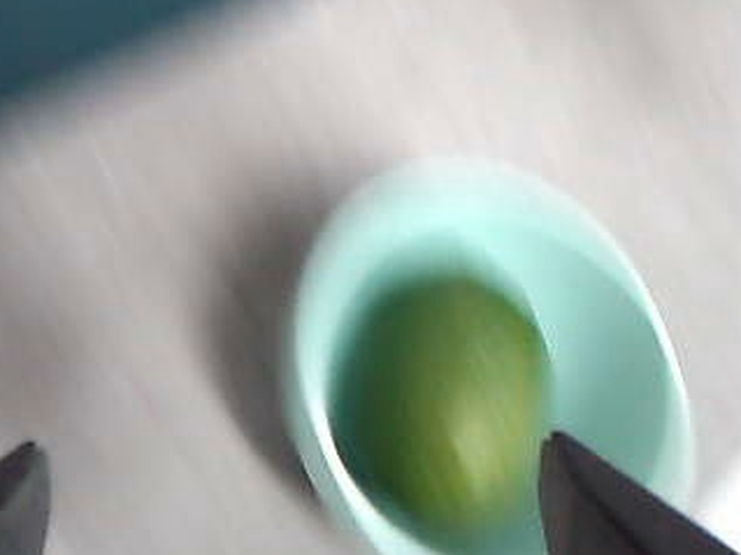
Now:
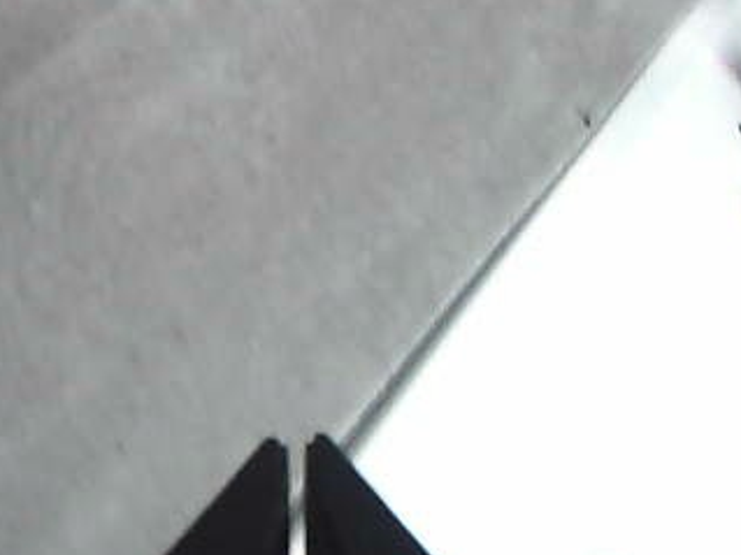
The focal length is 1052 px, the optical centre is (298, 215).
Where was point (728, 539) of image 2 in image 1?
out of view
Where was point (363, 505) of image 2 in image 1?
on the gripper
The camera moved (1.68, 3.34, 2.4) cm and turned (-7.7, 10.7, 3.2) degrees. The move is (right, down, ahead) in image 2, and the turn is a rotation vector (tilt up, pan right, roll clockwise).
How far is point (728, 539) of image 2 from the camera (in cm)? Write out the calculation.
Match in image 1: out of view, so can't triangulate
Depth by eye ~ 40.9 cm
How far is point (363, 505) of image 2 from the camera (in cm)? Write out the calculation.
Match in image 1: it moves with the camera, so can't triangulate
Depth by eye ~ 10.2 cm
